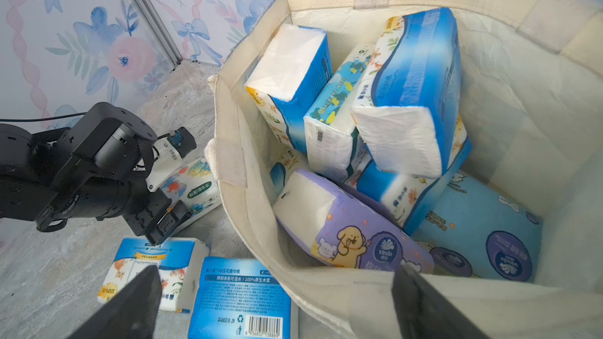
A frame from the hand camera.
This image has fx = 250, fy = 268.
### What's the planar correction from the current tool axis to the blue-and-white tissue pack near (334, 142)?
53 millimetres right and 38 millimetres down

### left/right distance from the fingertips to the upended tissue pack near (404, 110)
95 millimetres right

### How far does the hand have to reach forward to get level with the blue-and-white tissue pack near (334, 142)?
174 millimetres

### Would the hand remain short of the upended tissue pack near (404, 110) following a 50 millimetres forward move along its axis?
Yes

